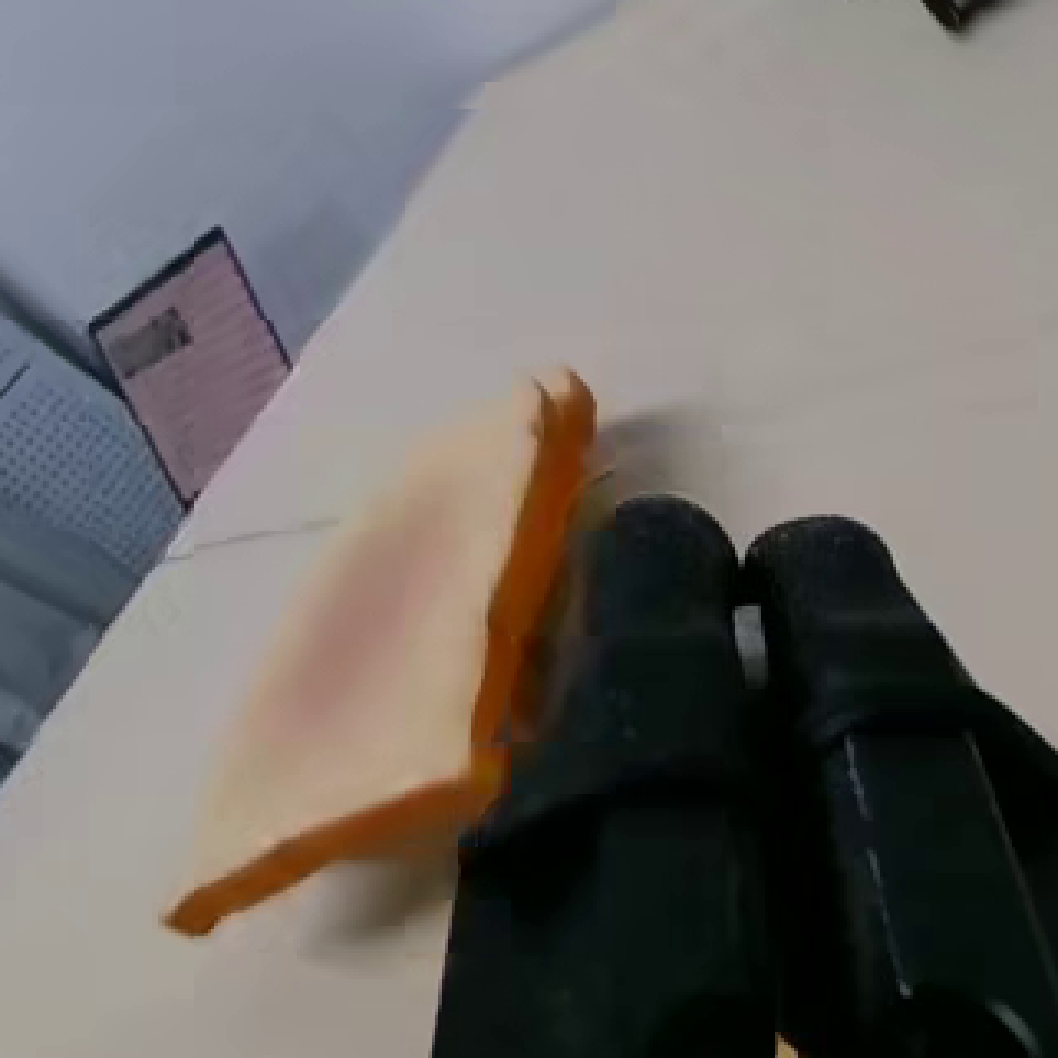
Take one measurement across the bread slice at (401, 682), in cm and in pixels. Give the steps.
Physical size ≈ 12.6 cm
Opposite edges: (311, 873), (543, 384)
Size in pixels = sqrt((543 - 311)^2 + (873 - 384)^2) = 541 px
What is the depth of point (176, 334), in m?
1.090
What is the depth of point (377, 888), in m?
0.312
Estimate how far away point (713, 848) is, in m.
0.061
